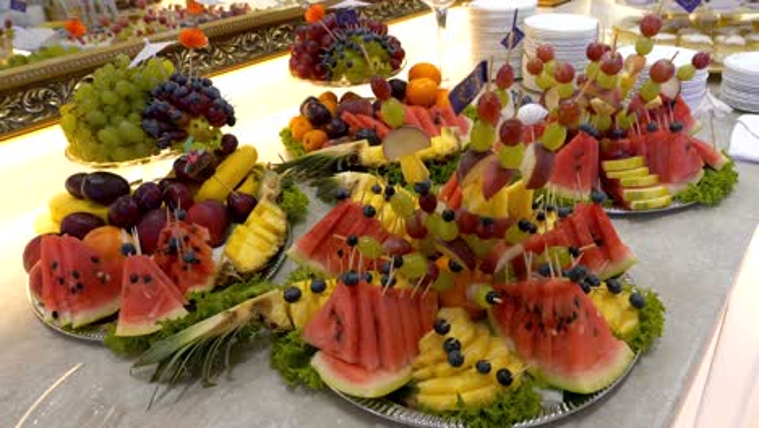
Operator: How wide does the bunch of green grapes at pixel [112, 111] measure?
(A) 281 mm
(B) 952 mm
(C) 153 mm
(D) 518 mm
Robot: (C) 153 mm
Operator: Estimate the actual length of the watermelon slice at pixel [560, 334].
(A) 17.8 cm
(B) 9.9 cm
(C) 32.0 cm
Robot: (A) 17.8 cm
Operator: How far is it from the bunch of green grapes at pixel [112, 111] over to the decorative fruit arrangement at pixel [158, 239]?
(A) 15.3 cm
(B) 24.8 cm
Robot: (B) 24.8 cm
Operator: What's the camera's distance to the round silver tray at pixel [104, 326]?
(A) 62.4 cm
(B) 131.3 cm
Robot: (B) 131.3 cm
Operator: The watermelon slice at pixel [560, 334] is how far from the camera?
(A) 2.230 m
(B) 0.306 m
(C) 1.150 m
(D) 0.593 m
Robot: (C) 1.150 m
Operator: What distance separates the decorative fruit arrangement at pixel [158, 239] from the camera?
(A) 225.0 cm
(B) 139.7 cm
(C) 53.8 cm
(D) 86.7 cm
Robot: (B) 139.7 cm
